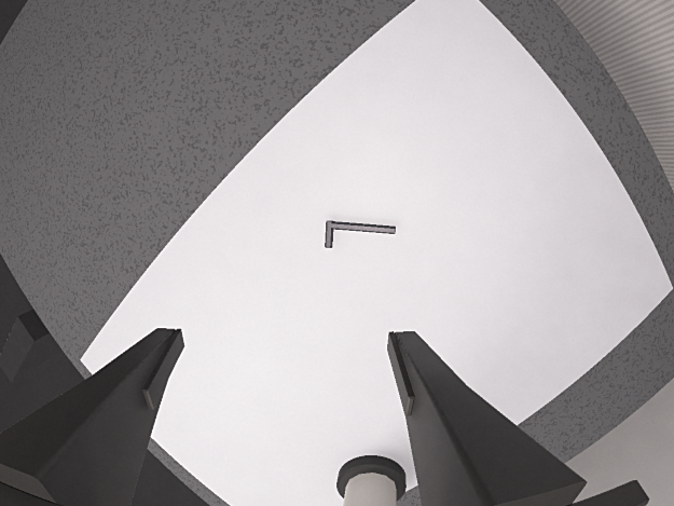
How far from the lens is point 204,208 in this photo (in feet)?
1.25

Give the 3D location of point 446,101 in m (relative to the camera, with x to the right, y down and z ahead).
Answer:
(0.104, -0.142, 0.327)

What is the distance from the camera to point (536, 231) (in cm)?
34.2

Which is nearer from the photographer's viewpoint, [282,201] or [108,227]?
[282,201]

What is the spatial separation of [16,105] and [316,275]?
1.672 feet

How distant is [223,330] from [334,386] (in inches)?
5.54

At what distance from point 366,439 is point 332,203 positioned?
283 millimetres

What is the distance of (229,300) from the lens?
400 mm

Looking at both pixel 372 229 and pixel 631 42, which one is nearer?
pixel 372 229

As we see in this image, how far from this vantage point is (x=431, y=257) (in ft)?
1.19

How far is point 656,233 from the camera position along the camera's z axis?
1.058 ft

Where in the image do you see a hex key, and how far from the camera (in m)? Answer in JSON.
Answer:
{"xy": [354, 227], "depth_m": 0.358}

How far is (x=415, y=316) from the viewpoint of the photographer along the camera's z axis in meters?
0.38

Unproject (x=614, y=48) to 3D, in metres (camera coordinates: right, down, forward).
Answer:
(0.461, -0.338, 0.442)

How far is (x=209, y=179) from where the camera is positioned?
0.37 m

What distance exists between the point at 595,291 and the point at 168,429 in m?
0.58

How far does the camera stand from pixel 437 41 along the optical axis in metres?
0.31

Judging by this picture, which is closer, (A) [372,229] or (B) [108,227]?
(A) [372,229]
